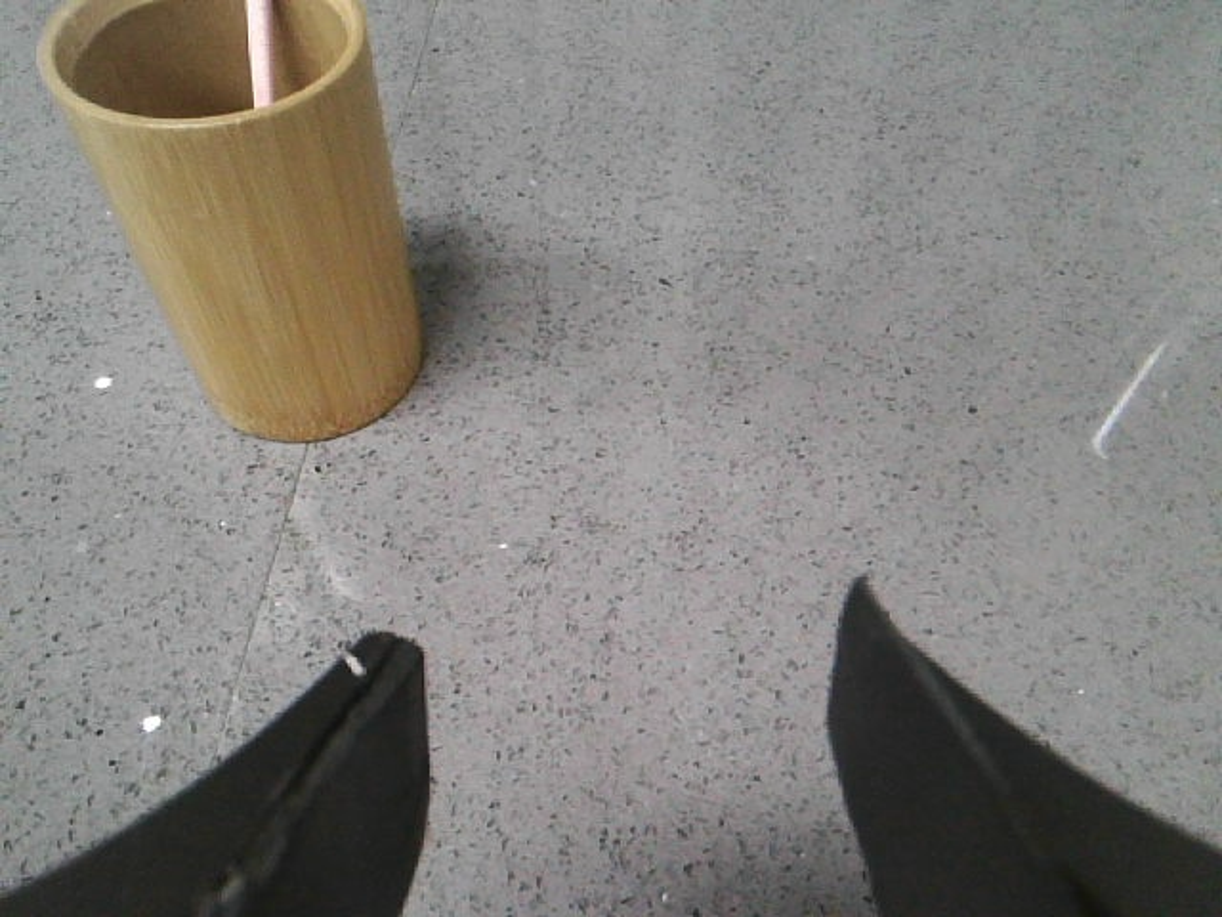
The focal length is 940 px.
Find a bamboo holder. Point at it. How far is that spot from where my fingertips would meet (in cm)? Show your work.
Where the fingertips would meet: at (629, 694), depth ≈ 11.7 cm
Bamboo holder: at (260, 220), depth ≈ 25.0 cm
Ahead = object depth - fingertip depth = 25.0 - 11.7 = 13.3 cm
Right of the fingertips ≈ -9.4 cm
Down from the fingertips ≈ -8.9 cm
Total distance = √(ahead² + right² + down²) = √(13.3² + (-9.4)² + (-8.9)²) = 18.6 cm
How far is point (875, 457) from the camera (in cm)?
33.4
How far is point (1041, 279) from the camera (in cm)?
38.8
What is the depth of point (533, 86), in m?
0.457
